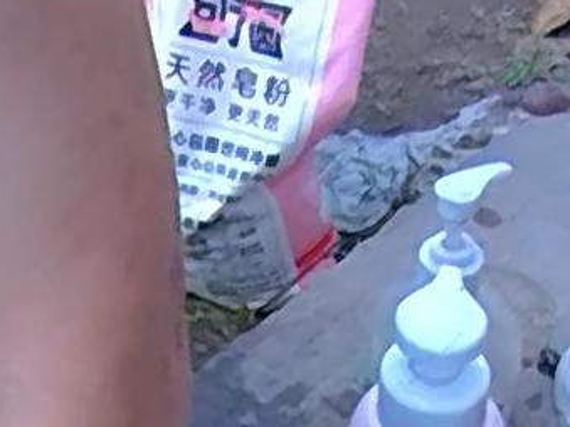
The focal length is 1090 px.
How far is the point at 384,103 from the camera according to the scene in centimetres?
97.1

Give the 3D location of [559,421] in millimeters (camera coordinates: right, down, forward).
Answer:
(146, 111, 571)

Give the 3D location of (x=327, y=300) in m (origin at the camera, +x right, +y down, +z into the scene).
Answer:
(0.025, 0.052, 0.654)

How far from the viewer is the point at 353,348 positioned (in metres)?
0.617

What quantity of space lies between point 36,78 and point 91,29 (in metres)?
0.014

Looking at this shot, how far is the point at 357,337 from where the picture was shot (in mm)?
622

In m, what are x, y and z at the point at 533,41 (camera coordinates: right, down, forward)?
(0.234, -0.162, 1.019)

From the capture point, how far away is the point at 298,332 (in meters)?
0.637

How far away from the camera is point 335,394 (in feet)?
1.940

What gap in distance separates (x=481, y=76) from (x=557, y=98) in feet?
0.563

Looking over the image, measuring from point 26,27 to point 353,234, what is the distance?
2.098ft

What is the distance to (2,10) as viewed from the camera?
187mm

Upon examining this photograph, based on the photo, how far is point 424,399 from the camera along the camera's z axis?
42.6cm

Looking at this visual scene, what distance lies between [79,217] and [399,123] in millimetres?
768

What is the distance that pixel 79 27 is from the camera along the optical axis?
19.7cm

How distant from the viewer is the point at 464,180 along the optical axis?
470mm

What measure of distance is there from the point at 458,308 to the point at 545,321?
0.779ft

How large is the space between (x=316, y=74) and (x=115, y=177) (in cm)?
44.7
